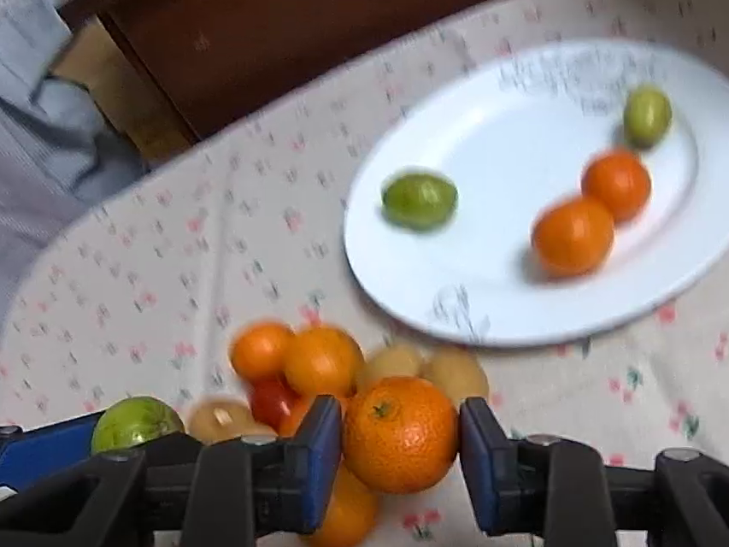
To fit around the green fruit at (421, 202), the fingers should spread 35 millimeters.
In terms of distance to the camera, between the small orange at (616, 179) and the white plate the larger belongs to the white plate.
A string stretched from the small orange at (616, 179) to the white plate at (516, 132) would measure 97 millimeters.
